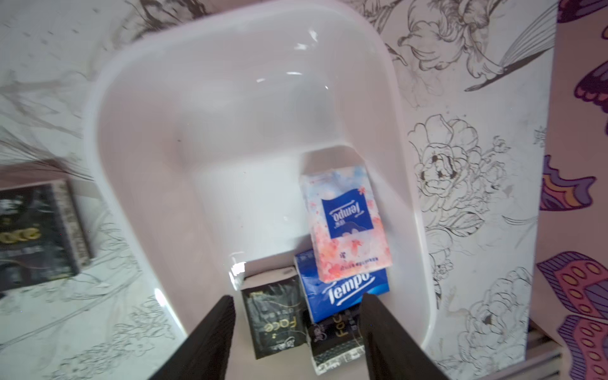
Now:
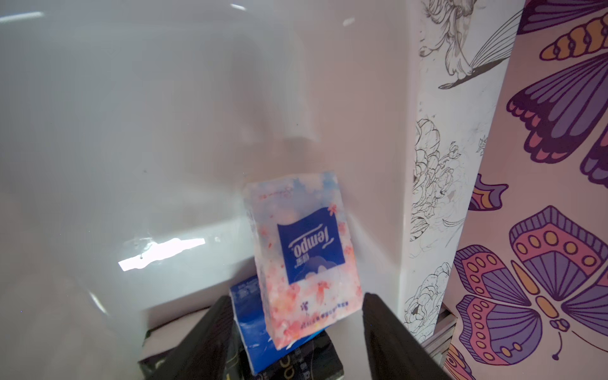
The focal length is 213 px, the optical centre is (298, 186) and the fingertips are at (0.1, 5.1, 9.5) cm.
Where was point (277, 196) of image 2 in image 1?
[321, 181]
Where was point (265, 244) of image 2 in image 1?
[314, 212]
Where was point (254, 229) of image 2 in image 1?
[307, 205]
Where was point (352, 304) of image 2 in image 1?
[382, 261]
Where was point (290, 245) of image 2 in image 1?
[331, 213]
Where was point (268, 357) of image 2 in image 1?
[323, 308]
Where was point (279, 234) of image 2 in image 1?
[322, 205]
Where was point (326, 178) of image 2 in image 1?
[356, 169]
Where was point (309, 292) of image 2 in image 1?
[346, 246]
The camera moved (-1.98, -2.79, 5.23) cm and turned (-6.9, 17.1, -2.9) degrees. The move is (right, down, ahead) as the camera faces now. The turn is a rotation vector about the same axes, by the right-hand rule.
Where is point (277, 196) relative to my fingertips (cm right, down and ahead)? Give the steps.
In image 1: (321, 181)
Lens distortion: small
Without the rotation = (321, 181) rotated by (6.9, -17.1, 2.9) degrees = (258, 154)
Shift in y = 154 - 196 = -42 px
Pixels from centre = 154 - 186 = -32 px
Depth = (focal length * move down - pixels from centre * move ahead) / shift = (213 * (-2.79) - (-32) * 5.23) / (-42) = (-594.27 - (-167.36)) / (-42) = -426.91 / (-42) = 10.2 cm
Right of the camera = (x - centre x) * depth / focal length = (277 - 298) * 10.2 / 213 = -1.0 cm
Down from the camera = (y - centre y) * depth / focal length = (196 - 186) * 10.2 / 213 = 0.5 cm
Offset = (right, down, depth) - fingertips = (-1.0, 0.5, 10.2) - (0.1, 5.1, 9.5) = (-1.1, -4.6, 0.7) cm
If I closed now, would that point be between the fingertips? no
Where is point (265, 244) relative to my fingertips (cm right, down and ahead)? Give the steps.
In image 1: (314, 212)
Lens distortion: small
Without the rotation = (314, 212) rotated by (6.9, -17.1, 2.9) degrees = (249, 185)
Shift in y = 185 - 244 = -59 px
Pixels from centre = 185 - 186 = -1 px
Depth = (focal length * move down - pixels from centre * move ahead) / shift = (213 * (-2.79) - (-1) * 5.23) / (-59) = (-594.27 - (-5.23)) / (-59) = -589.04 / (-59) = 10.0 cm
Right of the camera = (x - centre x) * depth / focal length = (265 - 298) * 10.0 / 213 = -1.5 cm
Down from the camera = (y - centre y) * depth / focal length = (244 - 186) * 10.0 / 213 = 2.7 cm
Offset = (right, down, depth) - fingertips = (-1.5, 2.7, 10.0) - (0.1, 5.1, 9.5) = (-1.6, -2.4, 0.5) cm
If I closed now, would that point be between the fingertips? no
